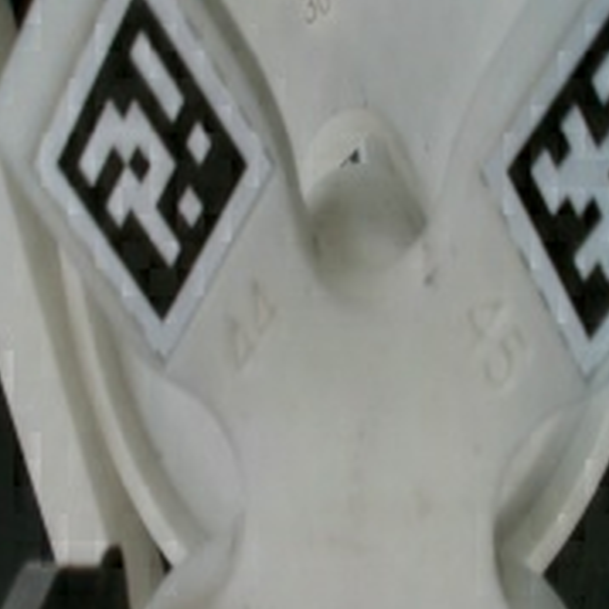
Find the distance between point x=512, y=202 and the camera. Use mm. Just the number. 75
What is the Euclidean distance between point x=600, y=457 and point x=522, y=392 in mm? Just the number. 131
Can you tell how far point x=165, y=440 is from the camera in mm? Just the number. 213
From where this photo was taken, how far away is point x=365, y=556 in mm? Just the number. 88
Work out how far point x=600, y=457 is from the camera's viewpoint. Use mm. Just the number. 187
Tell me the distance between the camera and point x=440, y=607. Use mm. Just the number. 88
